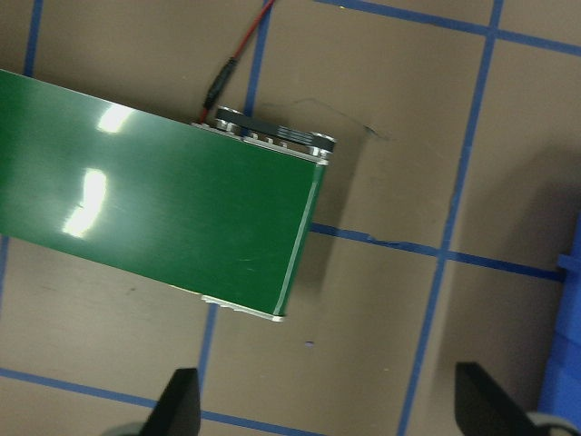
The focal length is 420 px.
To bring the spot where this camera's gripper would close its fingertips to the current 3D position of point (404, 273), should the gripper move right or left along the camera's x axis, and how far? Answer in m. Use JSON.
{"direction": "right", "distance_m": 0.111}

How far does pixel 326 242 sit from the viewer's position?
0.469 metres

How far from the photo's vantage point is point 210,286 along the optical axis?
403 mm

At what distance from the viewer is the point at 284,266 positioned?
15.69 inches

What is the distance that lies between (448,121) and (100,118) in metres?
0.353

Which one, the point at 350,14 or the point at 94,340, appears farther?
the point at 94,340

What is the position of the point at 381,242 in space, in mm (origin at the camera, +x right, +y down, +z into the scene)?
(95, 30, 467)

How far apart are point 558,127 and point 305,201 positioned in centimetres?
29.2

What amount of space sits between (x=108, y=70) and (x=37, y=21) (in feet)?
0.306

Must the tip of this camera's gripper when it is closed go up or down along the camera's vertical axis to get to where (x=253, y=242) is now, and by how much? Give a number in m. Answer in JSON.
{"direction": "up", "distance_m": 0.034}

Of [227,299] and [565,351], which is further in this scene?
[565,351]

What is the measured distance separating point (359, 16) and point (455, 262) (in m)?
0.286

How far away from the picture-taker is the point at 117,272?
1.569 ft

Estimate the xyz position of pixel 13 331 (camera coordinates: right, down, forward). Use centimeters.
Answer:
(-33.1, 13.6, 48.8)

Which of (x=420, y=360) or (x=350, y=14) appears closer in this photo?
(x=350, y=14)

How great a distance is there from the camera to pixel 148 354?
48.7cm

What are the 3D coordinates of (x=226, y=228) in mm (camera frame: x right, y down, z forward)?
(-66, 13, 398)

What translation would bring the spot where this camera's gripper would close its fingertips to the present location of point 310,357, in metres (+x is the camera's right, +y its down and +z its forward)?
(0.005, 0.103, 0.322)

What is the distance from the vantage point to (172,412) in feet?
0.378

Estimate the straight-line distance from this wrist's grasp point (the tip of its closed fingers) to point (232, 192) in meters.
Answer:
0.258

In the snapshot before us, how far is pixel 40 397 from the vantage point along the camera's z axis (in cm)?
49.5

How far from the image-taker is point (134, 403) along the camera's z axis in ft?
1.617

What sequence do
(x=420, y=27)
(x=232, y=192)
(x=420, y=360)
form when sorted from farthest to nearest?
(x=420, y=360) → (x=420, y=27) → (x=232, y=192)

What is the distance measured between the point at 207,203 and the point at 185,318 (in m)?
0.161

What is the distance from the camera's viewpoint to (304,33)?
0.448 meters

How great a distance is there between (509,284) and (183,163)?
374 millimetres

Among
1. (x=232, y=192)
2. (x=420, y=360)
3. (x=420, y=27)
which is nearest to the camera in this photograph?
(x=232, y=192)
